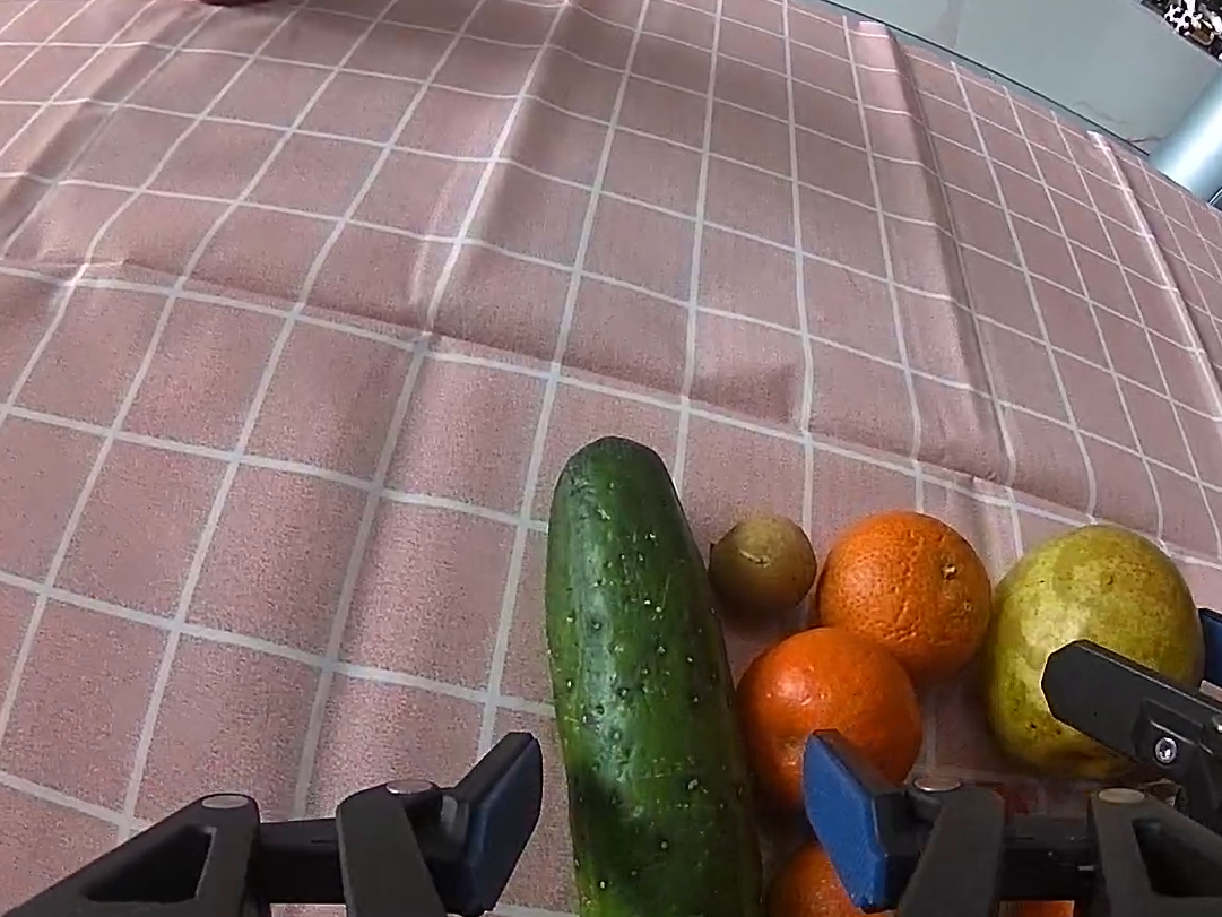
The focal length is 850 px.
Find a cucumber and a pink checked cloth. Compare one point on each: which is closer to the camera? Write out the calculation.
Cucumber: pixel (644, 699), depth ≈ 16.3 cm
Pink checked cloth: pixel (328, 271), depth ≈ 22.7 cm
Depths: 16.3 < 22.7
Answer: cucumber
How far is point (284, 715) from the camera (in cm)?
17.0
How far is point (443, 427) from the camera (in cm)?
21.6
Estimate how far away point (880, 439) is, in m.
0.259
